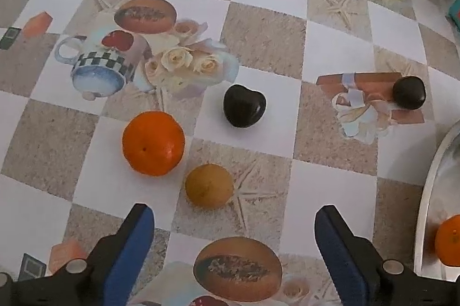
Does the brown round fruit at (209, 185) come in narrower than 0.45 inches?
[a] Yes
[b] No

[b]

Is the orange at (154, 138) wider than 1 inch in width?
[a] No
[b] Yes

[b]

To get the orange at (154, 138) to the horizontal middle of the wrist-camera image, which way does it need to be moved sideways?
[a] left
[b] right

[b]

